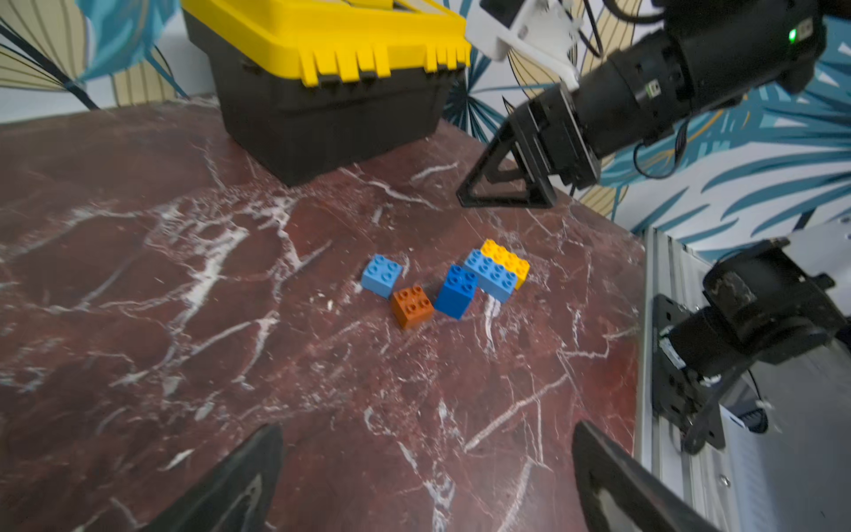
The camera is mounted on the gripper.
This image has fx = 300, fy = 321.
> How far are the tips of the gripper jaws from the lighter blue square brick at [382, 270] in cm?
Approximately 22.7 cm
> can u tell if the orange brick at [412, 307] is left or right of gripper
Left
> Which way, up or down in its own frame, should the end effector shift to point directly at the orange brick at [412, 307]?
Down
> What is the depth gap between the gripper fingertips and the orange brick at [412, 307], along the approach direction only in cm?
Approximately 18.2 cm
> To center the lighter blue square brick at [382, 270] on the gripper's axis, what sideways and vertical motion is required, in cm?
4.4 cm left, then 6.0 cm down
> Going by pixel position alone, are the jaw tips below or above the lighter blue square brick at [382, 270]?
Below
